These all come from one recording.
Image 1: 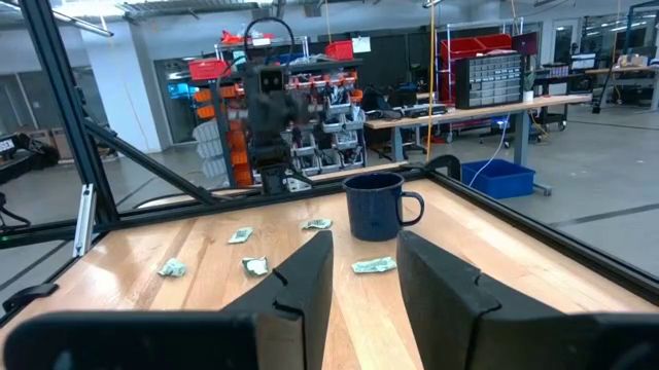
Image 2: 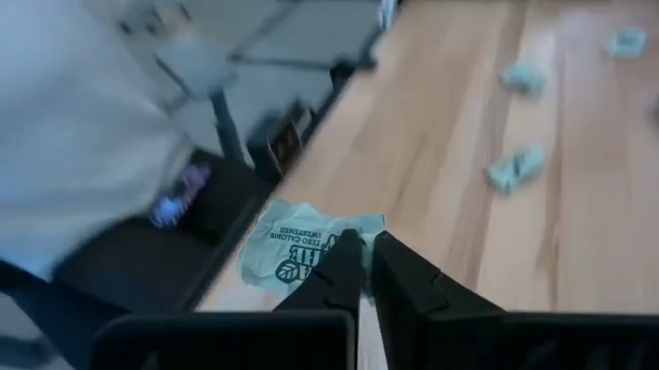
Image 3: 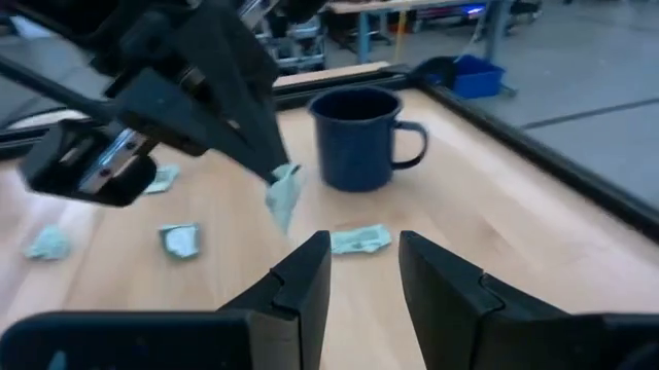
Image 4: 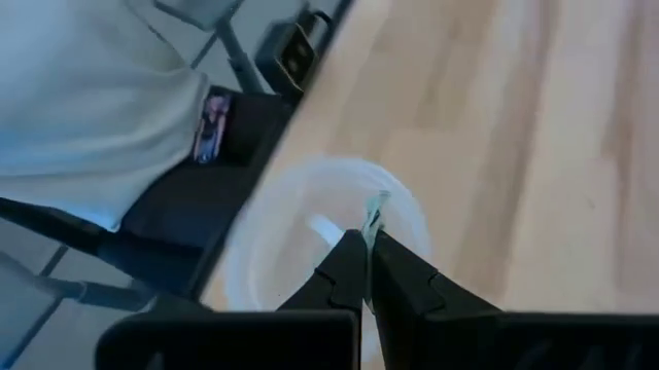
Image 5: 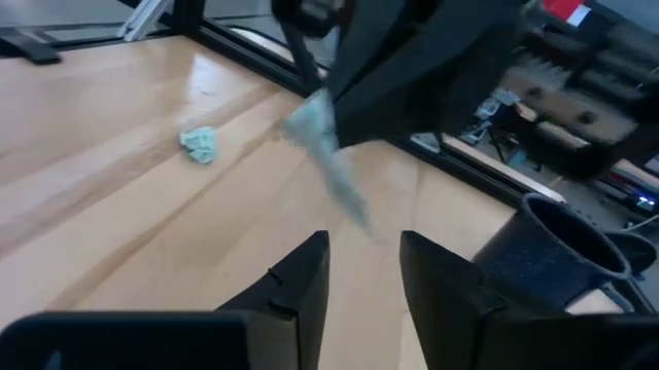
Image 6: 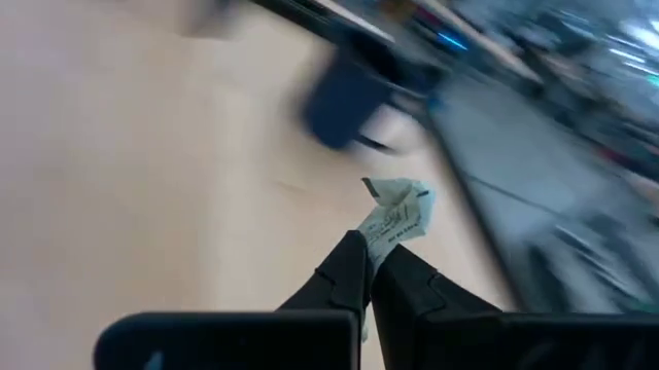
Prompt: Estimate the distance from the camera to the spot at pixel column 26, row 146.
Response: 175mm

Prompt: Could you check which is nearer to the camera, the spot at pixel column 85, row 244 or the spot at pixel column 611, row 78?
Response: The spot at pixel column 85, row 244

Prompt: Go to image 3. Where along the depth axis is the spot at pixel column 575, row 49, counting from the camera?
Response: 3364mm

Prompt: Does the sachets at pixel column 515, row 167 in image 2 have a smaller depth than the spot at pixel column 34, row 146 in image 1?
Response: Yes

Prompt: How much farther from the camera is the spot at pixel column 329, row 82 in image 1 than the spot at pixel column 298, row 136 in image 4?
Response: 1862mm

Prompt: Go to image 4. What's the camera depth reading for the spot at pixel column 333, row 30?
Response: 340mm

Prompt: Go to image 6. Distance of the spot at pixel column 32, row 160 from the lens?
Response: 173mm

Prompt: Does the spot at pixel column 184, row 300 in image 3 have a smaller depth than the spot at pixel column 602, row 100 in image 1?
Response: Yes

